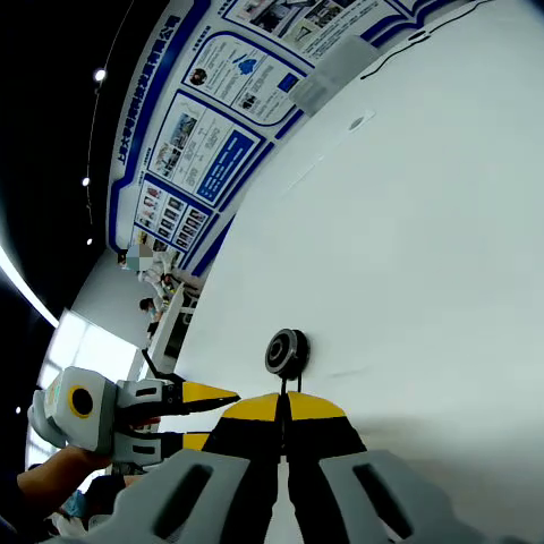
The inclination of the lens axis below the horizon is 20°.
